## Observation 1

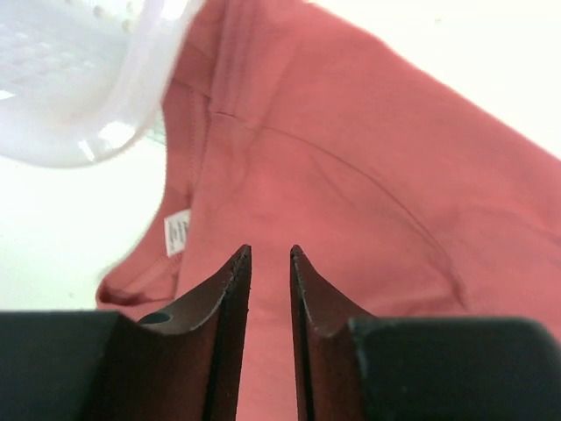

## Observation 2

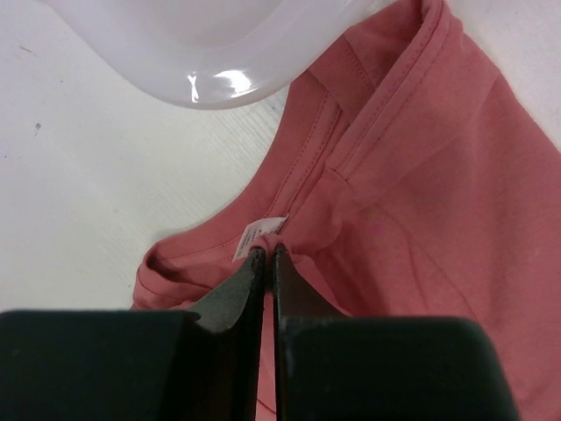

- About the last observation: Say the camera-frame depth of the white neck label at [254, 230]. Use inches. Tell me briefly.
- Depth: 7.4 inches.
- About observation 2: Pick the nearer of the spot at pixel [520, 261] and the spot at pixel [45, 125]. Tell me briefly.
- Closer: the spot at pixel [520, 261]
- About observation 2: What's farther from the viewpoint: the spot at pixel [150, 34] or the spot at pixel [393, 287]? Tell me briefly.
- That's the spot at pixel [393, 287].
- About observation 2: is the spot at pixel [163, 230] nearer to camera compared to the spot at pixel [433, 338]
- no
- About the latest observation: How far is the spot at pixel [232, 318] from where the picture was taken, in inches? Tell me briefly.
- Looks like 3.0 inches.
